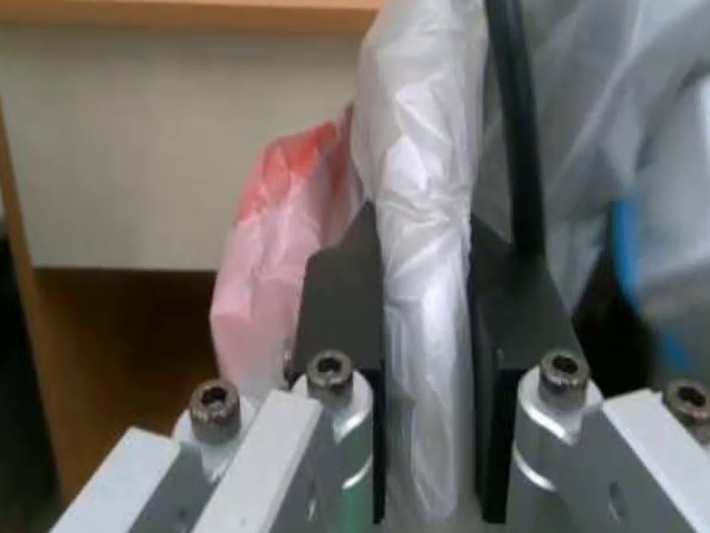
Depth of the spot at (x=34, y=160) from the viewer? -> The depth is 0.424 m.
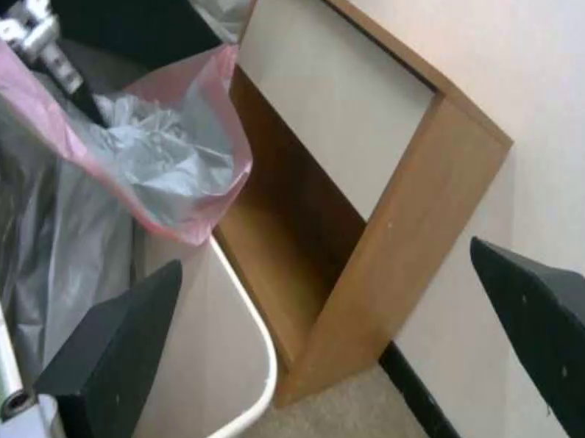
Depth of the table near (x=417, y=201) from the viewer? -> The depth is 0.508 m.
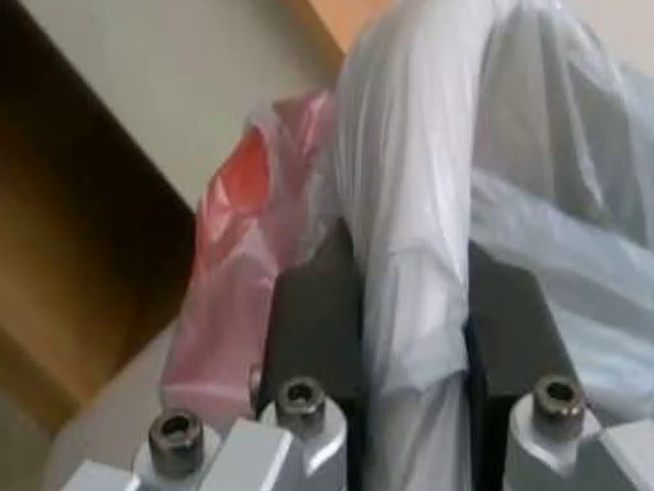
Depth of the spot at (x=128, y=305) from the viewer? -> The depth is 0.726 m.
